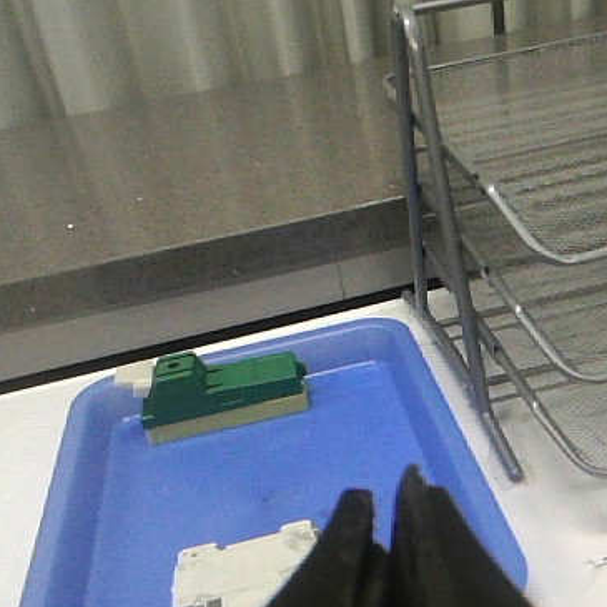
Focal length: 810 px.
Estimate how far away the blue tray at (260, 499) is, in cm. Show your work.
Physical size ≈ 25.9 cm
Edges: (27, 579), (459, 433)
Apparent size = √((459 − 27)² + (579 − 433)²) = 456 px
Distance = focal length × physical size ÷ apparent size = 810 × 25.9 ÷ 456 = 46.0 cm
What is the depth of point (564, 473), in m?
0.510
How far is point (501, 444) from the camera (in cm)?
52.3
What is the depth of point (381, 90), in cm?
104.9
